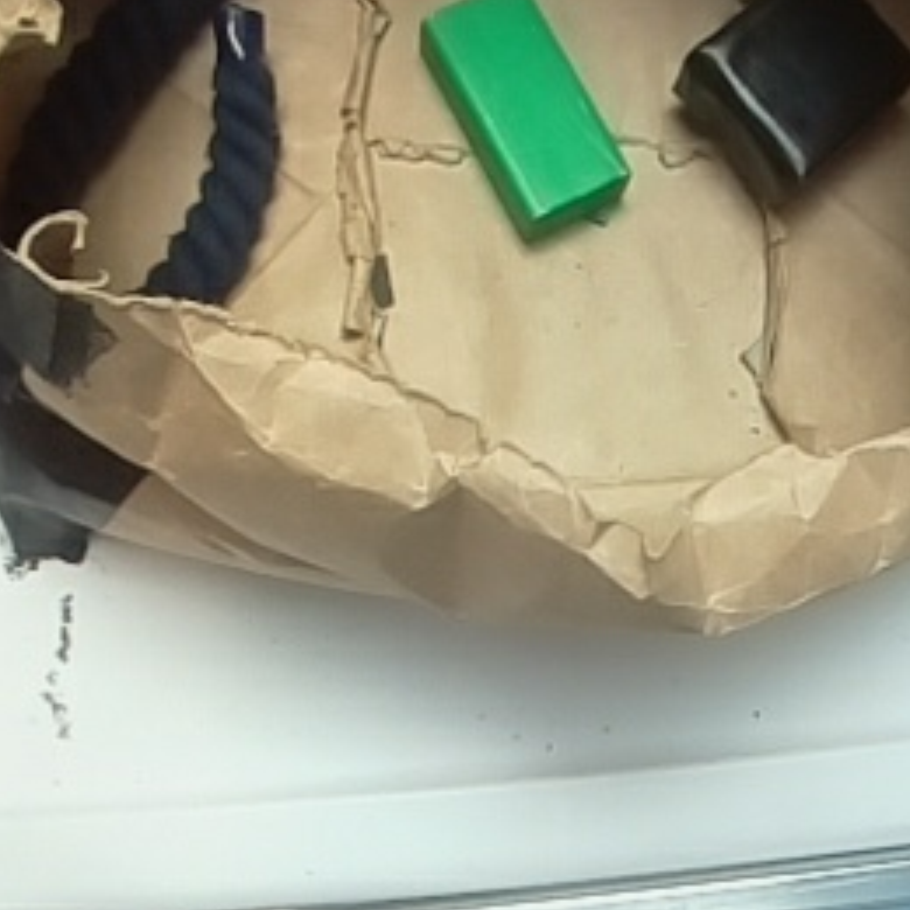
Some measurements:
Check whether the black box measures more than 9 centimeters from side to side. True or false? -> False.
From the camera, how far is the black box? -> ~27.6 centimeters.
